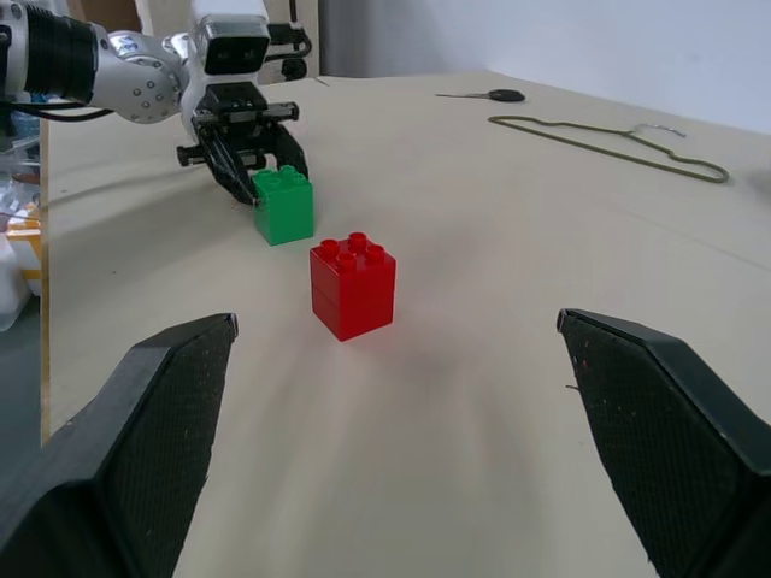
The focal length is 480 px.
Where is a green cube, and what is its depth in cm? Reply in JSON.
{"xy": [284, 192], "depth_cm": 29.6}
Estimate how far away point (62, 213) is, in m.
0.34
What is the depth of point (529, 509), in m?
0.16
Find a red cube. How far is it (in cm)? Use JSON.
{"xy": [352, 270], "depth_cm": 21.5}
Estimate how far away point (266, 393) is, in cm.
20.1
